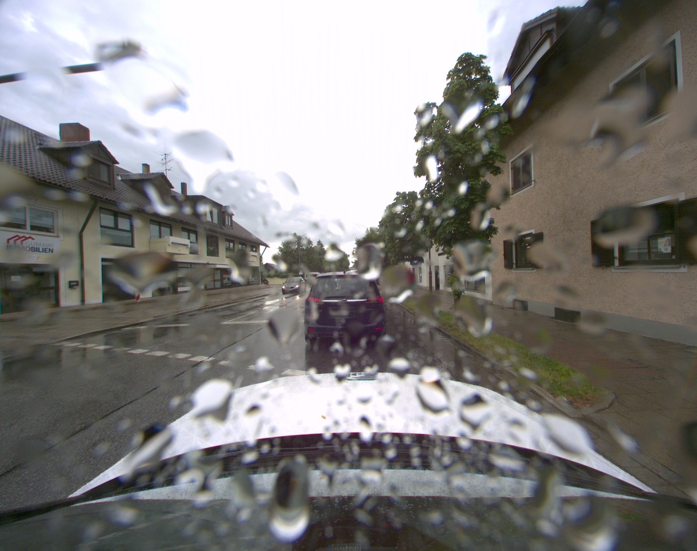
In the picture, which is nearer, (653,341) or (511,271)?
(653,341)

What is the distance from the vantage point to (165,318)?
37.5 feet

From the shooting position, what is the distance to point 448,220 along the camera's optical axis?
623 centimetres

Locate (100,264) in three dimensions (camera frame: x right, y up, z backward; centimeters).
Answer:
(-1456, 51, -1504)

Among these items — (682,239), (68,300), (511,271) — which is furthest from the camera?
(68,300)

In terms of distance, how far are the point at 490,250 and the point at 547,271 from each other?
12.9 ft

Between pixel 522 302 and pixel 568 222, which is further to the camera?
pixel 522 302

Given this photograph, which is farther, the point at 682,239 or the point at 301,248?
the point at 301,248

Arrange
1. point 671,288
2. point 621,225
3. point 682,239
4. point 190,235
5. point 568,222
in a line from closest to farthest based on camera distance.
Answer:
1. point 682,239
2. point 671,288
3. point 621,225
4. point 568,222
5. point 190,235

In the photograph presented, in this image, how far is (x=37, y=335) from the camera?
8.16 meters

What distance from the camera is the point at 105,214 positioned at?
15589 mm

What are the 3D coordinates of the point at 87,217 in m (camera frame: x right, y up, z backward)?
(-14.65, 3.05, -14.39)

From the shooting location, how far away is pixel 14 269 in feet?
44.5

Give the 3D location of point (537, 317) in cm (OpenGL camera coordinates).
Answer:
(573, -133, -813)

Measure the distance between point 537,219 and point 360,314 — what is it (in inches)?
290

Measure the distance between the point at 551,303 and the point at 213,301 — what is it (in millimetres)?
18591

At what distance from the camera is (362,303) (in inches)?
208

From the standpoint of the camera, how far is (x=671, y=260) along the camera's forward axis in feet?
16.0

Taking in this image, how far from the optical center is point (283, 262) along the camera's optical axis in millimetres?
56293

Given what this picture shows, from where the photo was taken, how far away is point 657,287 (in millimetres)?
5193

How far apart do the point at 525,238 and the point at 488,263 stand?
9.54 feet

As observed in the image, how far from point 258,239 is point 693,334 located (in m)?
40.6

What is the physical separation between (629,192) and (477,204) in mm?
3220
